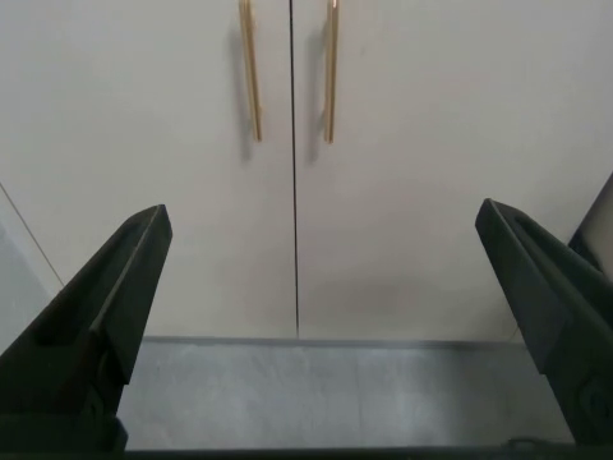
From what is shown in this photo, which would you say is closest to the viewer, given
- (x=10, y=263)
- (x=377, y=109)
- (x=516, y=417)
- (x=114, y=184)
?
(x=377, y=109)

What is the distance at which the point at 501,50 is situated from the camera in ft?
1.350

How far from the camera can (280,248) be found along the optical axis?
612mm

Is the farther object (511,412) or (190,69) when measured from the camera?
(511,412)

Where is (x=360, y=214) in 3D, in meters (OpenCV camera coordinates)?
(0.071, -0.022, 0.564)

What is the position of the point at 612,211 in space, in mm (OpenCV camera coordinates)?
(409, -25, 560)

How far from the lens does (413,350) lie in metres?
0.884

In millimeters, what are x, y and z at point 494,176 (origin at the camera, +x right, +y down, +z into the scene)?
(234, -66, 522)

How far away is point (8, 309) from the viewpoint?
60.5cm

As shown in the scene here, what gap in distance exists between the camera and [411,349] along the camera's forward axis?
0.887 meters

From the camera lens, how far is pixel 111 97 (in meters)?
0.443

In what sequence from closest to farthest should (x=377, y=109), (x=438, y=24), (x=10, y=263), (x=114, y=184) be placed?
1. (x=438, y=24)
2. (x=377, y=109)
3. (x=114, y=184)
4. (x=10, y=263)

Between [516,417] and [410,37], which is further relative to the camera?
[516,417]

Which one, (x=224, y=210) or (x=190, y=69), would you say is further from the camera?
(x=224, y=210)

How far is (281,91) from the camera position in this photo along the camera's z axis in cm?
44.0

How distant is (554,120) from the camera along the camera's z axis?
46.8 cm

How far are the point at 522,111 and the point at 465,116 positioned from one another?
6.2cm

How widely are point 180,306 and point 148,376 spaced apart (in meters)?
0.229

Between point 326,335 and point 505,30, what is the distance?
562 mm

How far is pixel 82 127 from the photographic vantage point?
18.43 inches

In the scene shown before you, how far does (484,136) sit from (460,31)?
0.130 meters

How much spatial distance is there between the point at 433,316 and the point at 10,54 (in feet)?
2.285

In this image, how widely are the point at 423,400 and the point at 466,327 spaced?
180 millimetres
